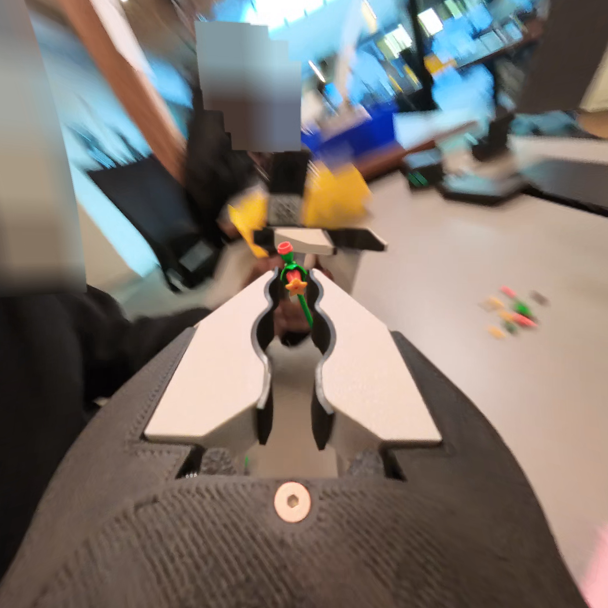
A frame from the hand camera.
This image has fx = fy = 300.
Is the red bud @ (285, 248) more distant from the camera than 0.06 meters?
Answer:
yes
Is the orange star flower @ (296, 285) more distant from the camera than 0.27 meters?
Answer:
no
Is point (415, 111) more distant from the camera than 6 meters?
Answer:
no
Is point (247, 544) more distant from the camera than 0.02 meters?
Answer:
yes
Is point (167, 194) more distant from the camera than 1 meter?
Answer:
yes
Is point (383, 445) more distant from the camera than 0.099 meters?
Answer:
no
